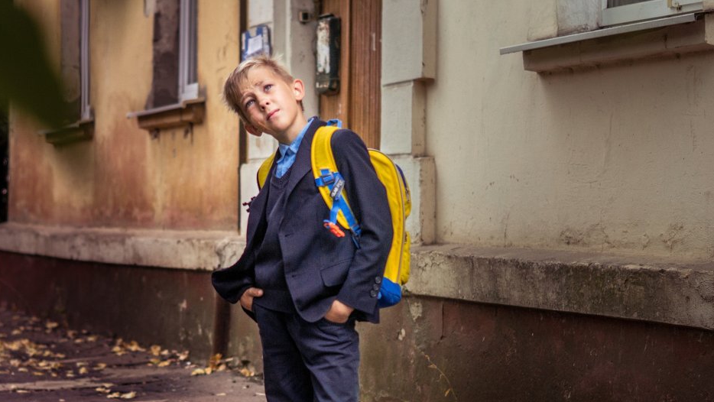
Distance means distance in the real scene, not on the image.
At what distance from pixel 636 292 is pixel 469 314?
43.5 inches

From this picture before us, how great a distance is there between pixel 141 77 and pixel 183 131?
5.94m

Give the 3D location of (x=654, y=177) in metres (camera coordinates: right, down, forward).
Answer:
(1.16, -0.09, 4.35)

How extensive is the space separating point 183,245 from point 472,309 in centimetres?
316

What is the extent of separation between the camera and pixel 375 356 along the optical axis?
5.79 meters

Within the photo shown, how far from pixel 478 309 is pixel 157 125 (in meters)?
4.02

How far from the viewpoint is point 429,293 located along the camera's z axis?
17.5 ft

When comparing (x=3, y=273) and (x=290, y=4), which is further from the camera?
(x=3, y=273)

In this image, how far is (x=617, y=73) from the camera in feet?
14.8

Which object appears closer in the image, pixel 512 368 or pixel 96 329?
pixel 512 368

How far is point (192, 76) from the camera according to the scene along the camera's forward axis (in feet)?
27.1

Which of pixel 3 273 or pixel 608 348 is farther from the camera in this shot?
pixel 3 273

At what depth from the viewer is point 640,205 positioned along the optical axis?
4.41 metres

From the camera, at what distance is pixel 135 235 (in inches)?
341

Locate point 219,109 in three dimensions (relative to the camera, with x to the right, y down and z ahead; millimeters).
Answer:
(-952, -631, 7590)

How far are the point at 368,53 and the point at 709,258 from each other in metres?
2.82

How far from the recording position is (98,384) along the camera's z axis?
700cm

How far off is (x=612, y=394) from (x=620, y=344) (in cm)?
21

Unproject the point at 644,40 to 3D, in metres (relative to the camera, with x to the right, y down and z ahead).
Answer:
(1.10, -0.62, 4.27)

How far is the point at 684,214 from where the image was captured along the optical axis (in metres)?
4.22

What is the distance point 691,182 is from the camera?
419cm

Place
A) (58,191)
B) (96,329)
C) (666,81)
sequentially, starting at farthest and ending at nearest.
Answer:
(96,329), (666,81), (58,191)

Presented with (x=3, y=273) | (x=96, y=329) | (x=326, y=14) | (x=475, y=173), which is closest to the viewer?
(x=475, y=173)
